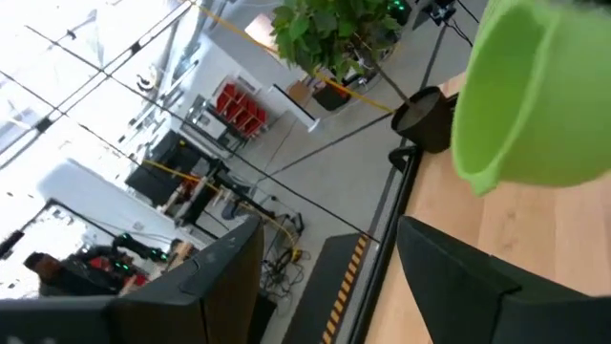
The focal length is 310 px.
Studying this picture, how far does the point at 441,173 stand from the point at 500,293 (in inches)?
23.27

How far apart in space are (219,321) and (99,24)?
4486 millimetres

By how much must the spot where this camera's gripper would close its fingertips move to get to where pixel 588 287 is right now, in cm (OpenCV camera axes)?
(27.9, 9.7, 20.6)

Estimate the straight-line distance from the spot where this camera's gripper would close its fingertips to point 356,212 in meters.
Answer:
2.361

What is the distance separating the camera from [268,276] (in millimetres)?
2767

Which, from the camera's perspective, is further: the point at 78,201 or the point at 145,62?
the point at 145,62

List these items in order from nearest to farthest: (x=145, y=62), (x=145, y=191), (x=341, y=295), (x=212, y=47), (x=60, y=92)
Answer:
(x=341, y=295), (x=145, y=191), (x=60, y=92), (x=145, y=62), (x=212, y=47)

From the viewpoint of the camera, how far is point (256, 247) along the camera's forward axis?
0.083m

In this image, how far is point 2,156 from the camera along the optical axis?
2.844 meters

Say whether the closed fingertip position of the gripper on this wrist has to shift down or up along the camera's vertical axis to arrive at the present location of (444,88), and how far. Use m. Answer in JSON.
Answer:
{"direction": "up", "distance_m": 0.238}

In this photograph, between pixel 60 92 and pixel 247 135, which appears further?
pixel 247 135

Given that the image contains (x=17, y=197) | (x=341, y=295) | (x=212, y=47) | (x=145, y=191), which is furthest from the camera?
(x=212, y=47)

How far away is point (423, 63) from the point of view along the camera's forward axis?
3186 mm

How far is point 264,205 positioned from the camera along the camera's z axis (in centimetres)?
407.4

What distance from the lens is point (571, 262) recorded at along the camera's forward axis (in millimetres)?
340

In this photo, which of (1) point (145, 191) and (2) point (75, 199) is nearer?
(1) point (145, 191)

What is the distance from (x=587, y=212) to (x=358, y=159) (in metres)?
2.663

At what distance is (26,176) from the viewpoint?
2945 mm

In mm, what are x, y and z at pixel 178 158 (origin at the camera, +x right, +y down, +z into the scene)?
(-1122, -144, 2662)

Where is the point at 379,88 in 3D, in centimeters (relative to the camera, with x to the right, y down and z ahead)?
(86.8, -104.8, 374.7)

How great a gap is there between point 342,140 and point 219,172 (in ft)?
4.963

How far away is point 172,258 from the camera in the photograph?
2.414 m

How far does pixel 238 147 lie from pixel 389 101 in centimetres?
289.0

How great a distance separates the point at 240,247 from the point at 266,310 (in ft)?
8.416

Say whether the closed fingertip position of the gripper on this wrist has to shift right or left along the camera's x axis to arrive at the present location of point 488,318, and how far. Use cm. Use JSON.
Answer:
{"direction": "right", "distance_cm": 2.6}

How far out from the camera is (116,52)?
11.821 ft

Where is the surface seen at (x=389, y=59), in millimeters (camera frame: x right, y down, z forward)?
(1095, -1535, 4113)
